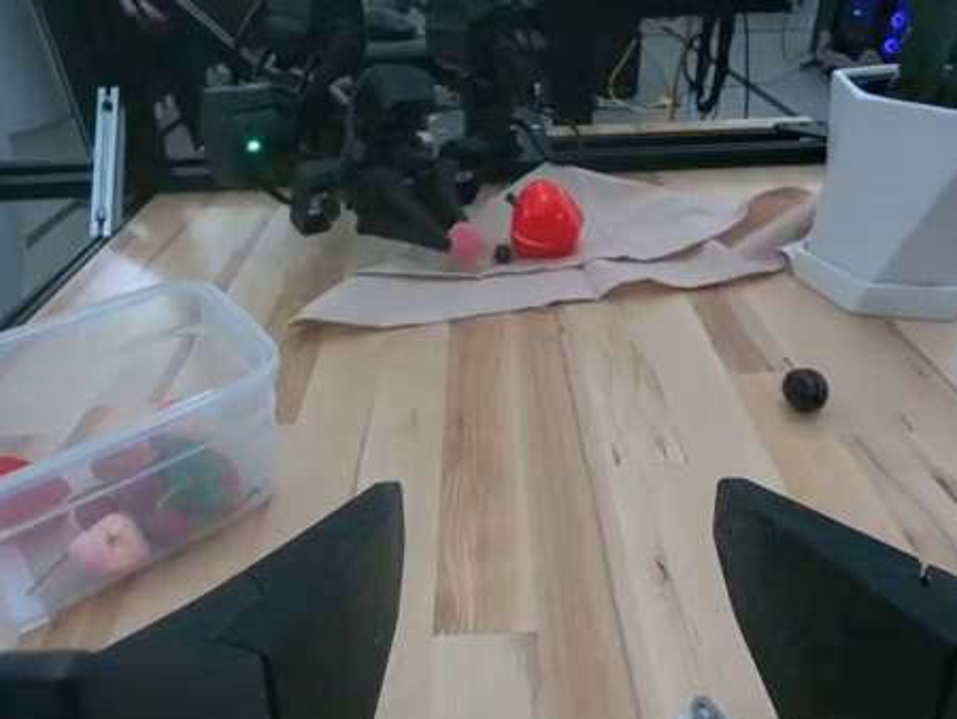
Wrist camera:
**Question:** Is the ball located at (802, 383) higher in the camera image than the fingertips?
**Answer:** yes

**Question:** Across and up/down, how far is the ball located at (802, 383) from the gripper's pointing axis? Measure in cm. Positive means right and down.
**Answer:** (+16.6, +8.0)

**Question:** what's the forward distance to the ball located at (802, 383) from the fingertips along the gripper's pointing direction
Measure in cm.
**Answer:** 27.5

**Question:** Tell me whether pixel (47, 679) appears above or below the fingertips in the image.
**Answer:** below

